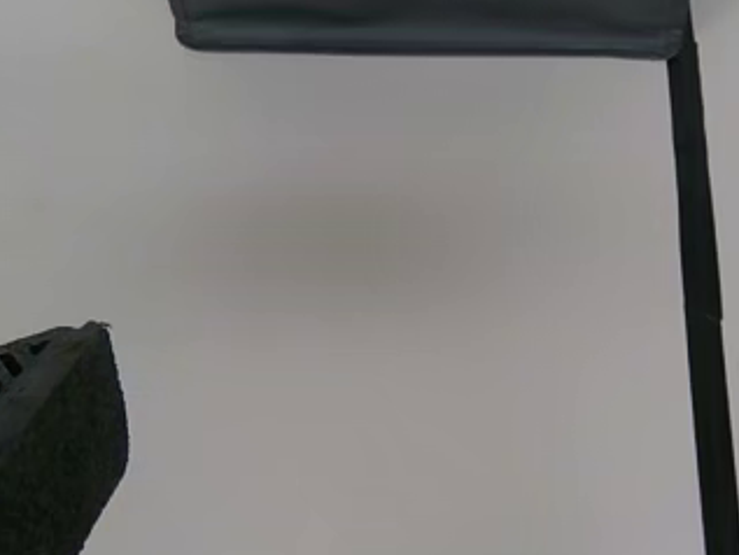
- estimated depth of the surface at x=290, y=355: 47 centimeters.
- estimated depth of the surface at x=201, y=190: 52 centimeters.
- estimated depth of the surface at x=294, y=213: 50 centimeters.
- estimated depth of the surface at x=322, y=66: 55 centimeters.
